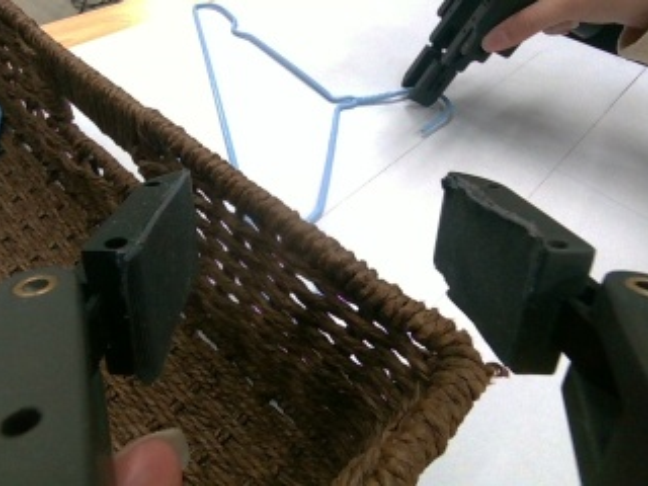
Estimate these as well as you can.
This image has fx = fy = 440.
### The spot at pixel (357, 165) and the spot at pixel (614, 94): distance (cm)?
My estimate is 30.7 cm.

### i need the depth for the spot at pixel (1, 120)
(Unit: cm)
Looks like 29.8 cm.

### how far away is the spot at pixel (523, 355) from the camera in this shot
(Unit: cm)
I'd estimate 8.8 cm.

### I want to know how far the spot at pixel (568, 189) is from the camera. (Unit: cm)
The camera is 35.3 cm from the spot at pixel (568, 189).

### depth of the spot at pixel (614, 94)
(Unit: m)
Around 0.462 m.

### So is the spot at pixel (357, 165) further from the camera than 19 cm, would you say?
yep

